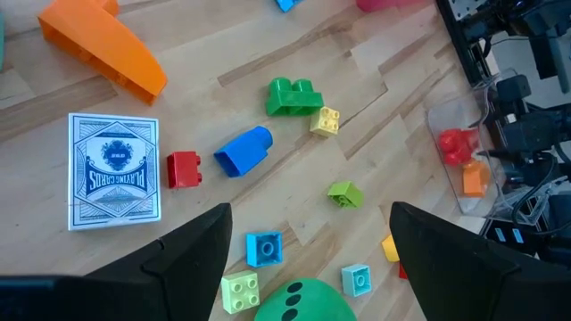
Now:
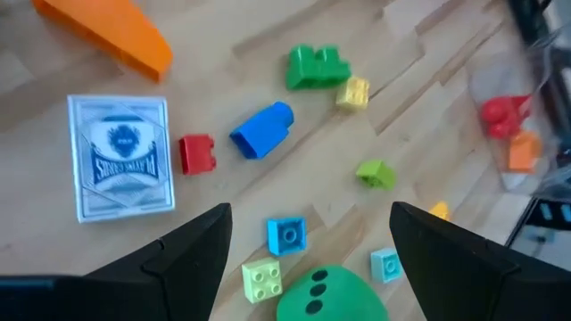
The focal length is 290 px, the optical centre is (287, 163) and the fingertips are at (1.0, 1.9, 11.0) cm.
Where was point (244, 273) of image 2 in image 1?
[223, 284]
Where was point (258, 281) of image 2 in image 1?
[236, 291]
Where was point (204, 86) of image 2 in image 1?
[193, 110]
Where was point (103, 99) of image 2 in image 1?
[101, 117]
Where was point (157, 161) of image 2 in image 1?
[146, 175]
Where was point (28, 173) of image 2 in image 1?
[23, 182]
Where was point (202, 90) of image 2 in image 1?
[191, 113]
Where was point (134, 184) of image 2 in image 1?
[124, 196]
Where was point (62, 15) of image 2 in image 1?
[69, 41]
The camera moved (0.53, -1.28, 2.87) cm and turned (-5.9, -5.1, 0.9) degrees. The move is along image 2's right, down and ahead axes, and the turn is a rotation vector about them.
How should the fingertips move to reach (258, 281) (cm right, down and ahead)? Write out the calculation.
Same point in image 1: (236, 291)
Lens distortion: small
Corrected for the turn = (236, 291) rotated by (5.9, 5.1, -0.9) degrees = (265, 256)
Shift in y = 256 − 281 = -25 px
Pixels from centre = 256 − 163 = 93 px
Depth = (focal length × move down − pixels from centre × move ahead) ÷ shift = (290 × (-1.28) − 93 × 2.87) ÷ (-25) = (-371.2 − 266.91) ÷ (-25) = -638.11 ÷ (-25) = 25.5 cm
Right of the camera = (x − centre x) × depth ÷ focal length = (258 − 287) × 25.5 ÷ 290 = -2.5 cm
Down from the camera = (y − centre y) × depth ÷ focal length = (281 − 163) × 25.5 ÷ 290 = 10.4 cm
Offset = (right, down, depth) − fingertips = (-2.5, 10.4, 25.5) − (1.0, 1.9, 11.0) = (-3.5, 8.5, 14.5) cm
If I closed now, would that point be between the fingertips? no
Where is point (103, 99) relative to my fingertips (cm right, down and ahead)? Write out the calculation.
Same point in image 1: (101, 117)
Lens distortion: small
Corrected for the turn = (101, 117) rotated by (5.9, 5.1, -0.9) degrees = (131, 92)
Shift in x = 131 − 103 = 28 px
Pixels from centre = 131 − 287 = -156 px
Depth = (focal length × move right − pixels from centre × move ahead) ÷ shift = (290 × 0.53 − (-156) × 2.87) ÷ 28 = (153.7 − (-447.72)) ÷ 28 = 601.42 ÷ 28 = 21.5 cm
Right of the camera ≈ -13.8 cm
Down from the camera ≈ -4.8 cm
Offset = (right, down, depth) − fingertips = (-13.8, -4.8, 21.5) − (1.0, 1.9, 11.0) = (-14.8, -6.7, 10.5) cm
If I closed now, would that point be between the fingertips? no
